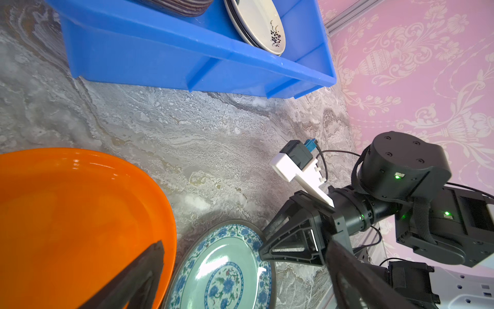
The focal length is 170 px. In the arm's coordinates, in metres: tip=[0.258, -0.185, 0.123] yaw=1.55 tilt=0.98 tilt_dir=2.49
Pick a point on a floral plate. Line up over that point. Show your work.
Floral plate: at (222, 277)
Spot straight below the gripper: (176, 232)
Error right in the image ≈ 0.065 m
Error up in the image ≈ -0.053 m
Image right, in the arm's axes = (cos(yaw), sin(yaw)) = (cos(1.55), sin(1.55)) = (0.021, 1.000)
Image up, in the arm's axes = (-sin(yaw), cos(yaw)) = (-1.000, 0.021)
Move = error right * image right + error up * image up = 0.065 * (0.021, 1.000) + (-0.053) * (-1.000, 0.021) = (0.054, 0.064) m
Target = tip + move = (0.258, -0.185) + (0.054, 0.064) = (0.312, -0.121) m
Distance to move = sqrt(0.054^2 + 0.064^2) = 0.084 m
Lined up before moving (within 0.02 m)? 0.084 >= 0.02, so no
